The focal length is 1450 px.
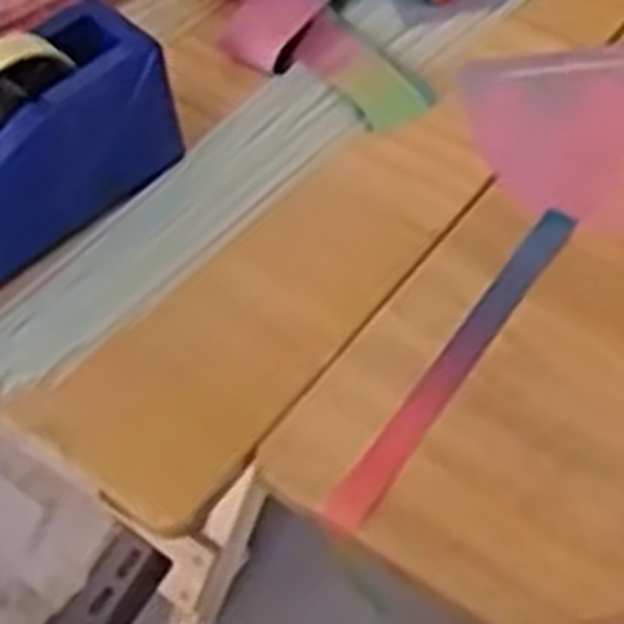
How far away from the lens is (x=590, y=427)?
0.743 m

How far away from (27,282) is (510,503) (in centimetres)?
29.3

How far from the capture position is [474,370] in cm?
76.7

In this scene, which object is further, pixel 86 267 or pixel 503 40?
pixel 503 40

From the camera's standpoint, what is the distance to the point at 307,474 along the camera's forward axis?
73.4 cm

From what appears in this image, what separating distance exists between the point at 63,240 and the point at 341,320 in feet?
0.554

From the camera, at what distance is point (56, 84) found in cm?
76.9

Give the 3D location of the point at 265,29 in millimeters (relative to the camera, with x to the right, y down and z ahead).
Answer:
(-29, -178, 907)

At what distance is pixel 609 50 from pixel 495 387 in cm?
26.4

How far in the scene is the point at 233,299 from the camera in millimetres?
800

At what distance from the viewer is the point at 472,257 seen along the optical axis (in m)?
0.812

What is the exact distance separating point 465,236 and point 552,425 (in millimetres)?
130

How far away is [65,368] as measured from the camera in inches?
30.84

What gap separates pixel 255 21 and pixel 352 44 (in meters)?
0.063

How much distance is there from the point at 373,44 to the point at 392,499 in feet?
1.049

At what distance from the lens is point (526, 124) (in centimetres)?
86.3

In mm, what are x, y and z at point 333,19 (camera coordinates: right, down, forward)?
(14, -185, 908)

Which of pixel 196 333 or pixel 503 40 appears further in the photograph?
pixel 503 40

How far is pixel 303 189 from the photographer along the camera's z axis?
2.771ft

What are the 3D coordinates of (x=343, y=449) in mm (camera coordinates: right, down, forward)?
(16, 70, 743)
